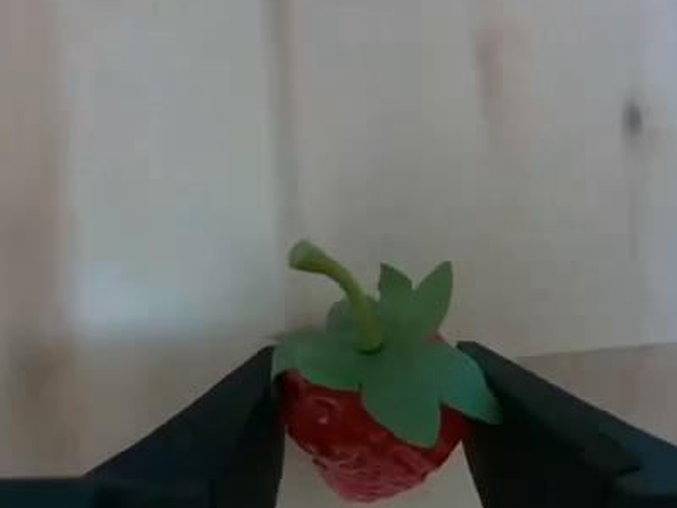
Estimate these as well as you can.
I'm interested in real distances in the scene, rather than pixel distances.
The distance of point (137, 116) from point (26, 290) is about 4 cm.
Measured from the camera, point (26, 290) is 11 cm away.
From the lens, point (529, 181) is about 12 cm away.
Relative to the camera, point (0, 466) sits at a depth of 11 cm.
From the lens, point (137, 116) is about 11 cm away.
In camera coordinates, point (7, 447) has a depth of 11 cm.
